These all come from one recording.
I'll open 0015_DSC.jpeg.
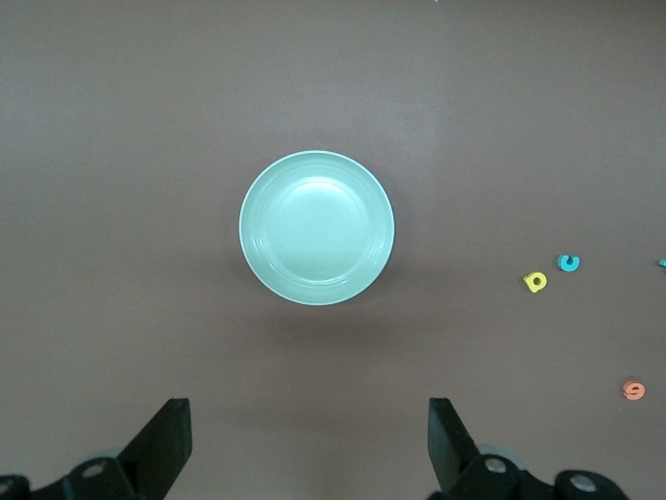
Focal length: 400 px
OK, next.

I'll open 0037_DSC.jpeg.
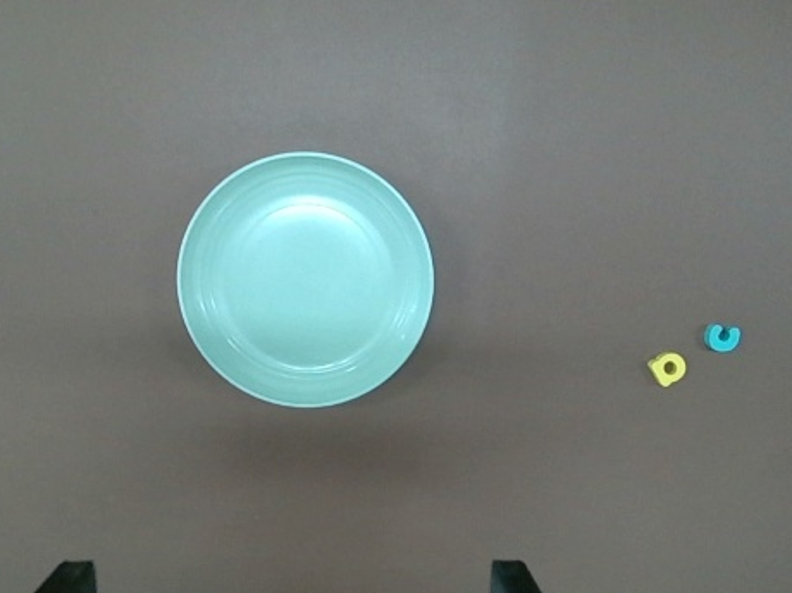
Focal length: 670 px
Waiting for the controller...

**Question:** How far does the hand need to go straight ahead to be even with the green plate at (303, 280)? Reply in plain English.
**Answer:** Something like 14.8 inches.

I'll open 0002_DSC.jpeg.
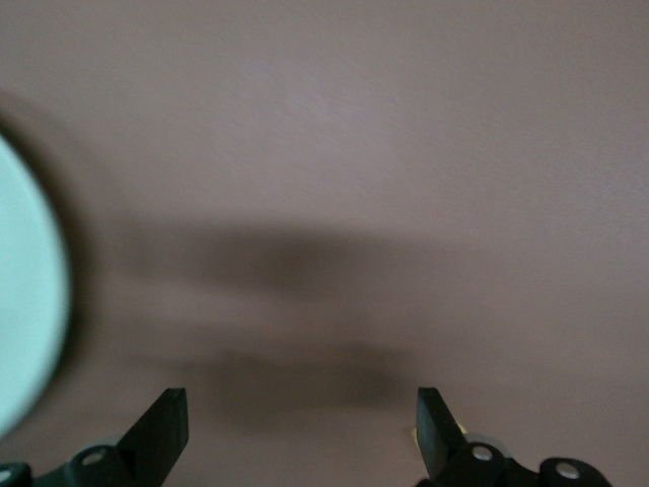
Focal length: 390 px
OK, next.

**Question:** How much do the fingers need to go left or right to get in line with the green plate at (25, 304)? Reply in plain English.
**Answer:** That's 5.4 inches to the left.

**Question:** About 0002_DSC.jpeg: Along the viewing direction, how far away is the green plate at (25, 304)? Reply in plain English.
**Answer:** About 7.5 inches from the camera.

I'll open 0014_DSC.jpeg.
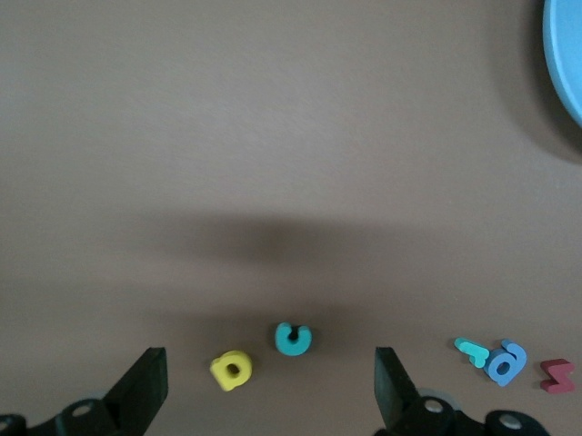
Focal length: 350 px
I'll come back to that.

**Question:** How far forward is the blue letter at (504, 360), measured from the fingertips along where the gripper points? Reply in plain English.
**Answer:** Approximately 3.9 inches.

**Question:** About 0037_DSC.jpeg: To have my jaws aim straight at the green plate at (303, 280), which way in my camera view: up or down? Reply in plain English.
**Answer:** Move up in the image.

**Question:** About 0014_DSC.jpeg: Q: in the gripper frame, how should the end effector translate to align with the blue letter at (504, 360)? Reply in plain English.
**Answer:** Translate 6.7 inches to the right and 2.1 inches down.

